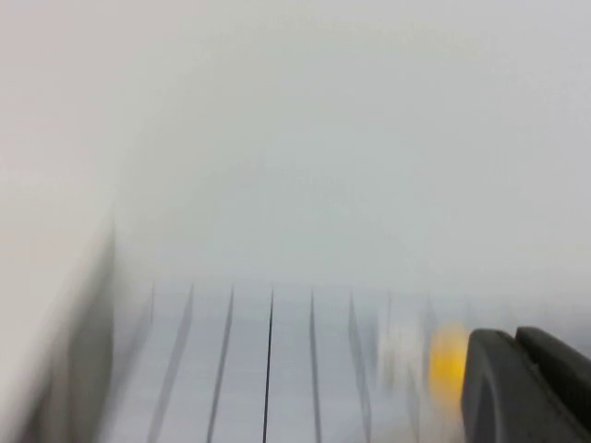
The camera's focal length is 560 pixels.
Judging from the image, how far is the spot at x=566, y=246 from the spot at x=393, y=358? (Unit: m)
0.287 m
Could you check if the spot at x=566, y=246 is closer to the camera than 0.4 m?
no
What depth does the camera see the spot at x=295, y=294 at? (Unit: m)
0.708 m
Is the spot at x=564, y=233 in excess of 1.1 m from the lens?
no
